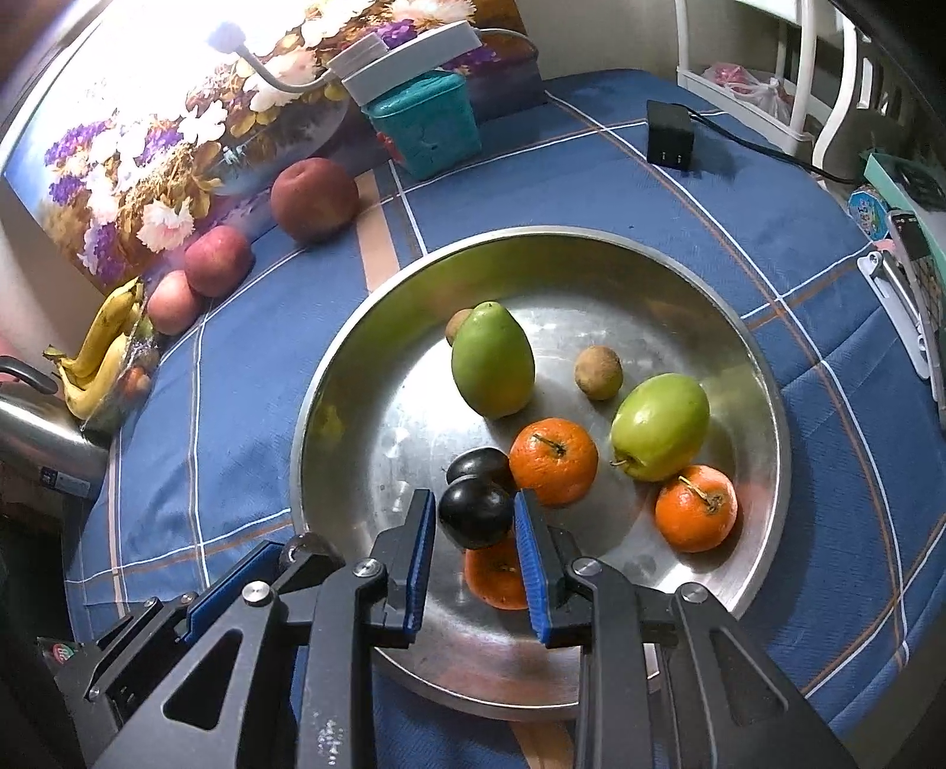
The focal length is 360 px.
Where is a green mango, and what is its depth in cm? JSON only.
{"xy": [494, 361], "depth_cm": 14.8}
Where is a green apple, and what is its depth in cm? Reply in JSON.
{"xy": [658, 426], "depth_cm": 12.5}
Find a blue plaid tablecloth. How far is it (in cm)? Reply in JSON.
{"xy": [249, 426], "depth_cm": 22.7}
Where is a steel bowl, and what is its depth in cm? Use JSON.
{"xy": [763, 426], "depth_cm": 12.0}
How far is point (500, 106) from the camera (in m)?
0.284
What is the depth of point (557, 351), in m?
0.187
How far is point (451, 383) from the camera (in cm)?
19.7
